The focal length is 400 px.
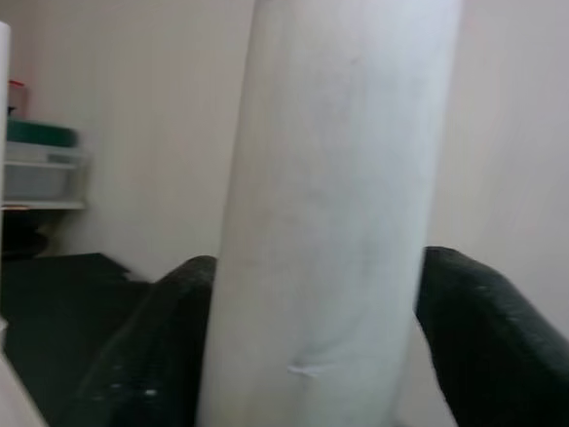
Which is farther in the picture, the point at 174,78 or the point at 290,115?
the point at 174,78

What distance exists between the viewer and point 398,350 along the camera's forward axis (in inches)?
2.50

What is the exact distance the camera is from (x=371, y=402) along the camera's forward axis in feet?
0.201

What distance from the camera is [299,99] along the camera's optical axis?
0.058 m

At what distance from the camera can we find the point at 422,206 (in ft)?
0.204

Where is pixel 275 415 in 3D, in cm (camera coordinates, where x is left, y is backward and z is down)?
(0.1, -6.0, 3.1)

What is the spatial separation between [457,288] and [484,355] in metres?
0.012

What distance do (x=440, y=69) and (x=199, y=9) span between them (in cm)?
81.4

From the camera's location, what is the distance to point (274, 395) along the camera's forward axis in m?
0.060

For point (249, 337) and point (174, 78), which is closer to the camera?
point (249, 337)

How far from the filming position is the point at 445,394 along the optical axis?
0.075 metres

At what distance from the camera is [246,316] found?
0.061 metres

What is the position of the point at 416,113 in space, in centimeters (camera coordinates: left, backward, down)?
(-1.9, -5.8, -1.5)

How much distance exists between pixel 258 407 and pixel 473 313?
0.131 feet

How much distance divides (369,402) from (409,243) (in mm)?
26

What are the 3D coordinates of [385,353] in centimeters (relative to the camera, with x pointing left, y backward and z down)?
(-1.6, -6.1, 2.2)

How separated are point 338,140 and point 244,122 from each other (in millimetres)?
16

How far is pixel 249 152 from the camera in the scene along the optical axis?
60mm

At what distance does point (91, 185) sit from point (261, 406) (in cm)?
97.4

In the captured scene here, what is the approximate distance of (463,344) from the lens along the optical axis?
70mm

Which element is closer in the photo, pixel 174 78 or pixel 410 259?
pixel 410 259
